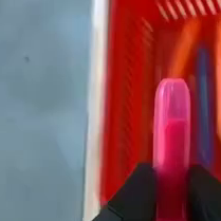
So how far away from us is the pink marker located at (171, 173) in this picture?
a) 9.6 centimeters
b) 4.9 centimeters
a) 9.6 centimeters

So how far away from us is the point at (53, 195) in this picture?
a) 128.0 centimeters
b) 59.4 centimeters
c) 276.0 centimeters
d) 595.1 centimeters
a) 128.0 centimeters

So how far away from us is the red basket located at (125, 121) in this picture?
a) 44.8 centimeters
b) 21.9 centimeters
b) 21.9 centimeters

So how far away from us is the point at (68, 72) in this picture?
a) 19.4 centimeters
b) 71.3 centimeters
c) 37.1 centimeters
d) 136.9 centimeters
d) 136.9 centimeters

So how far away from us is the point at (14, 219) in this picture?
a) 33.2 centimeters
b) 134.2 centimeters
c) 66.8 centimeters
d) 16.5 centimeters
b) 134.2 centimeters

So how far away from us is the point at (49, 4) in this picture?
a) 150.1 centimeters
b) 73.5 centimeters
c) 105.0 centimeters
a) 150.1 centimeters

